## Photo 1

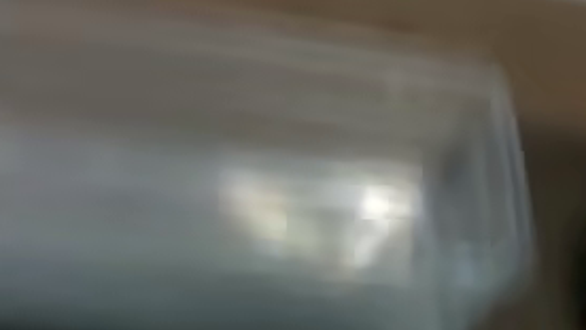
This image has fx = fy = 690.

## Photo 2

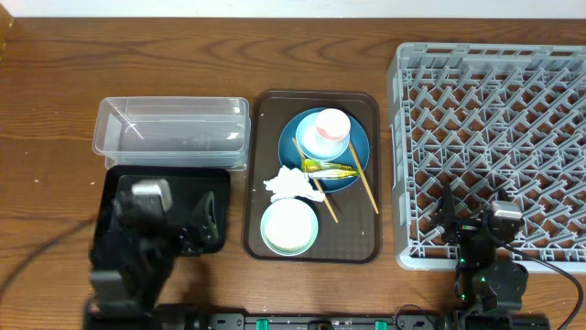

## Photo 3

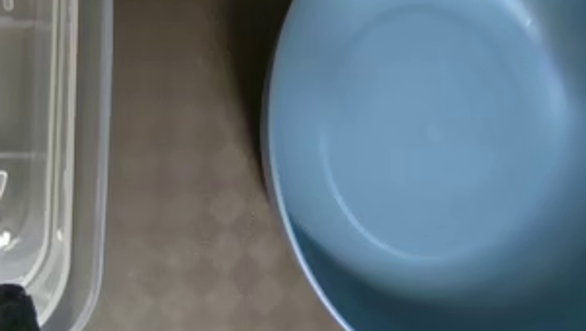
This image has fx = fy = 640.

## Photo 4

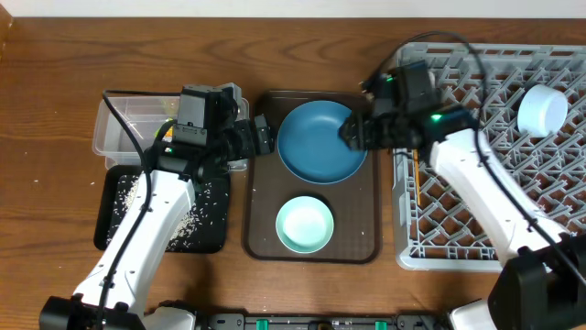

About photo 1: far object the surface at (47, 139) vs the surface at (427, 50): the surface at (427, 50)
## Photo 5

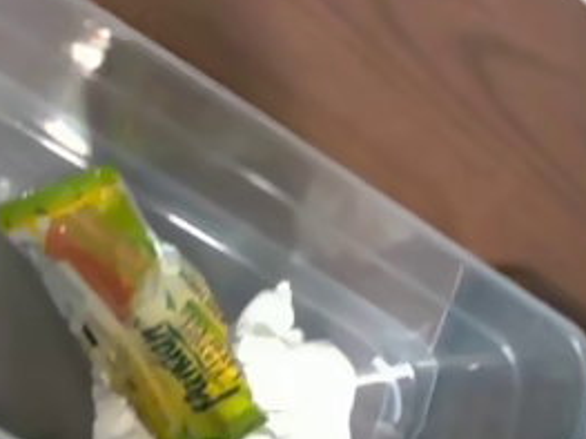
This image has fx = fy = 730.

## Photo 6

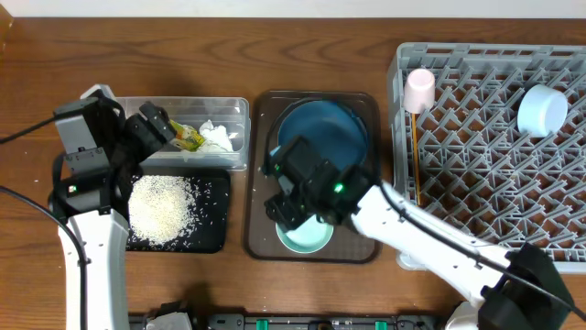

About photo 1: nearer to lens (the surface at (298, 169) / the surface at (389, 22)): the surface at (298, 169)
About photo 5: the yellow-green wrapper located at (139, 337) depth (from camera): 277 millimeters
